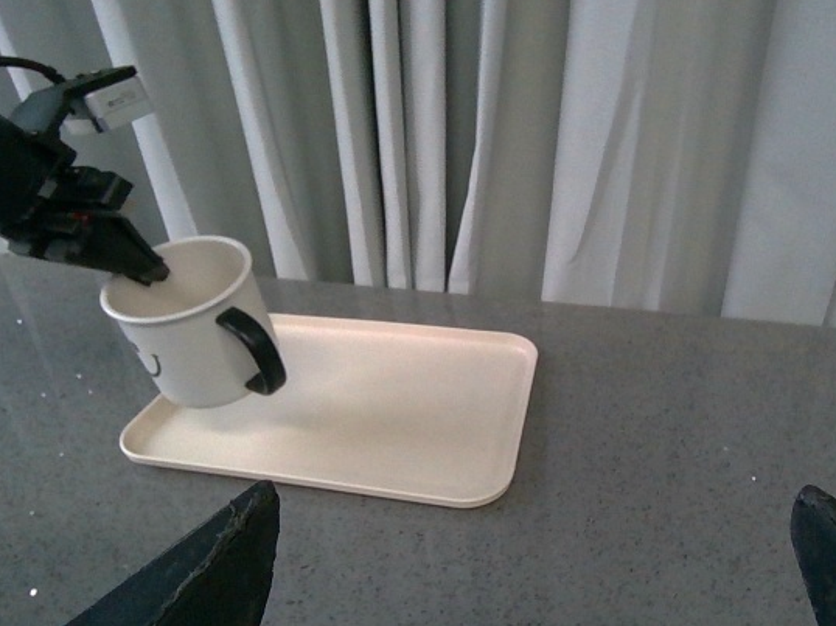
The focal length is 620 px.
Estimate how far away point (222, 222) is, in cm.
74.7
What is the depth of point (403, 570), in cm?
37.9
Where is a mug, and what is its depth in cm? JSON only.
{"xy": [199, 331], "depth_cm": 40.0}
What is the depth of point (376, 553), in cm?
39.1
